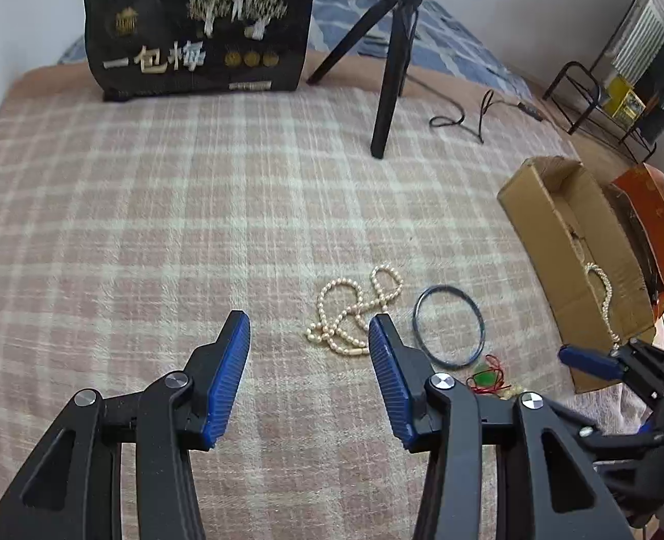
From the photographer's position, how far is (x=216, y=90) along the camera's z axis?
28.1 centimetres

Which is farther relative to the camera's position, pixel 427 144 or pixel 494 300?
pixel 427 144

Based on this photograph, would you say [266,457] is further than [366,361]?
No

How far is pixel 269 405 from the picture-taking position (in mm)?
184

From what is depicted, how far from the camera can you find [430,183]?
30.1 centimetres

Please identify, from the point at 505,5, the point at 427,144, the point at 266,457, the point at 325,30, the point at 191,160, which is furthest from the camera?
the point at 505,5

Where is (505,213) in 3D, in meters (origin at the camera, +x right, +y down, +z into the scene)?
(0.199, -0.059, 0.317)

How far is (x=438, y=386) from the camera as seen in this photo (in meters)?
0.076

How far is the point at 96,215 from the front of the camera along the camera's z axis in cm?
19.9

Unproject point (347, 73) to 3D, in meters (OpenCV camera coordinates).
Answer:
(0.025, -0.257, 0.358)

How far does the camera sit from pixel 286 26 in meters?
0.243

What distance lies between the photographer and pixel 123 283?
0.187 meters

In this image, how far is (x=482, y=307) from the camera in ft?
0.836

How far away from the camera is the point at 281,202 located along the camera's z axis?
0.810ft

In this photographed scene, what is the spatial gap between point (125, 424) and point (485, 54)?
0.973 metres

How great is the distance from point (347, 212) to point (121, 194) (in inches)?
7.54

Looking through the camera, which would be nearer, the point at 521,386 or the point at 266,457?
the point at 266,457

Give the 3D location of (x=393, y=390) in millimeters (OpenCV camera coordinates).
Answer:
(18, 34, 83)

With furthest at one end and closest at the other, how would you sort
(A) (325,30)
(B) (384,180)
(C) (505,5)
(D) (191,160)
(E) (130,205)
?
(C) (505,5), (A) (325,30), (B) (384,180), (D) (191,160), (E) (130,205)

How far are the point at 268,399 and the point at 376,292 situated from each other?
109mm

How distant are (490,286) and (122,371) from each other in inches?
11.87

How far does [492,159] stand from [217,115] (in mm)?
336

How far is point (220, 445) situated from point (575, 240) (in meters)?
0.416
